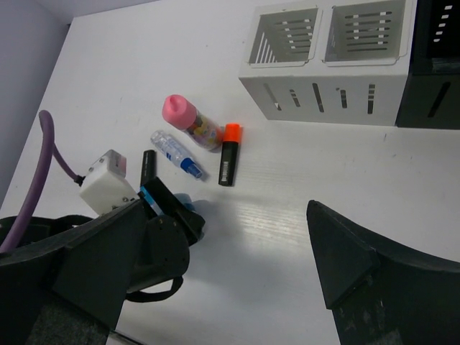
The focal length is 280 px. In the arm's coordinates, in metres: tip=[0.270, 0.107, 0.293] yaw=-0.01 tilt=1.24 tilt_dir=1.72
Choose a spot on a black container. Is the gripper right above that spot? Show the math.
Black container: pixel (430, 104)
Where the gripper would land: (313, 245)
Offset right in the image: about 0.153 m
Offset up in the image: about 0.145 m
Image right, in the arm's axes = (cos(yaw), sin(yaw)) = (cos(-0.01), sin(-0.01)) = (1.000, -0.010)
Image up, in the arm's axes = (-sin(yaw), cos(yaw)) = (0.010, 1.000)
Move = offset right * image right + offset up * image up = 0.153 * (1.000, -0.010) + 0.145 * (0.010, 1.000) = (0.154, 0.143) m
Goal = tip + move = (0.270, 0.107) + (0.154, 0.143) = (0.424, 0.250) m
Length of the move = sqrt(0.154^2 + 0.143^2) = 0.210 m
Lined up (within 0.02 m)? 0.210 >= 0.02, so no
